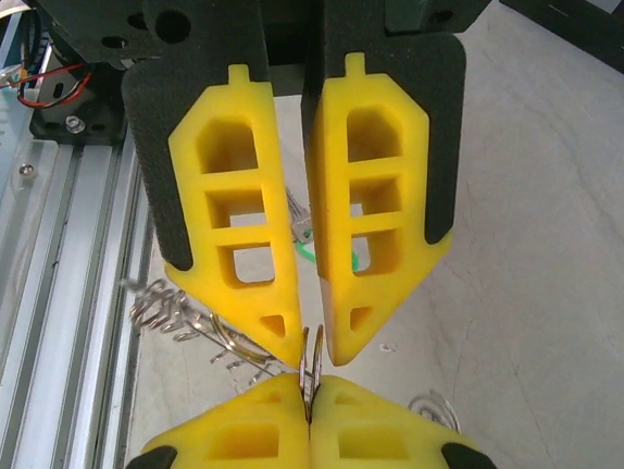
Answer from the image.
### How far away does the surface at (x=518, y=317) sit from the point where this was shot?
a. 31.2 cm b. 10.0 cm c. 17.6 cm
a.

### How distant is the surface at (x=490, y=212) from the surface at (x=247, y=238)?
a. 64.1 cm b. 134.5 cm c. 30.6 cm d. 14.6 cm
c.

### depth from camera for the surface at (x=396, y=176)
a. 8.7 cm b. 17.1 cm c. 33.4 cm
a.

### From the surface at (x=395, y=293), how far is the surface at (x=396, y=176)?
a. 5.1 cm b. 10.2 cm c. 1.2 cm d. 2.5 cm
d.

### Say the depth of the surface at (x=247, y=238).
a. 5.2 cm b. 8.5 cm
b.

### The surface at (x=490, y=212): more than 18 cm from the lens or not?
a. Yes b. No
a.

### How far from the camera would you say the surface at (x=395, y=293) is?
a. 32.3 cm b. 17.3 cm c. 9.3 cm d. 60.1 cm
c.

